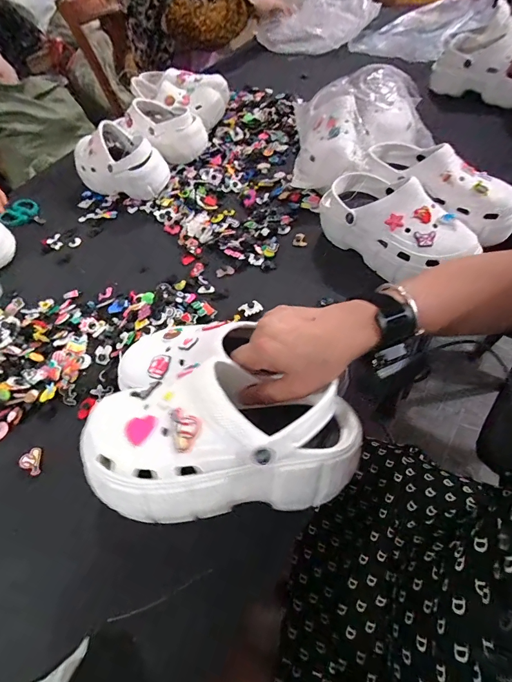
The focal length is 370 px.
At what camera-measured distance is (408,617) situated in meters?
0.41

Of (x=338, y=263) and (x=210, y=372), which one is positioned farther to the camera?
(x=338, y=263)

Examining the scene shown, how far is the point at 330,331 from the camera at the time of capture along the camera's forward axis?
0.33 meters

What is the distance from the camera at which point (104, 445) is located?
317 millimetres

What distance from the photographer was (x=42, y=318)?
0.61 metres

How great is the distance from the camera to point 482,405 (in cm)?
119.4

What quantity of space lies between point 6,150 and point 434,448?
7.305 ft

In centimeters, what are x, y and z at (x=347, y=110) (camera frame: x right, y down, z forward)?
(16.8, -42.1, 67.5)

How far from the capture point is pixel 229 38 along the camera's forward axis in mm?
1083

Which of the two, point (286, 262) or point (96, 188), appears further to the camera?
point (96, 188)

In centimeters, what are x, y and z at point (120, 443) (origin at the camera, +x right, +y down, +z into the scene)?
(-11.5, 8.7, 31.4)

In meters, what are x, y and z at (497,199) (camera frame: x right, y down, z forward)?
(0.345, -0.202, 0.528)

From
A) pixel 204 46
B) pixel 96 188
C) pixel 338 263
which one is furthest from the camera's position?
pixel 204 46

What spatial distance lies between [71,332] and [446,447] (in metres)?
1.12

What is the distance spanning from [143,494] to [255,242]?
46.3cm

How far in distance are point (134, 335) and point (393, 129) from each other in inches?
24.19

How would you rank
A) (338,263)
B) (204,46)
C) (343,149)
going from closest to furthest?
(338,263), (343,149), (204,46)

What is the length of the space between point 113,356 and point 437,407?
1.07m

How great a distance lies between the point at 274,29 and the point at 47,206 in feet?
3.17

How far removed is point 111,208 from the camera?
0.79 meters

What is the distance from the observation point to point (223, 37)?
1072mm

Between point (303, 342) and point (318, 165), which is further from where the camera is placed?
point (318, 165)

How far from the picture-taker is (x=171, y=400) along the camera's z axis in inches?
12.62
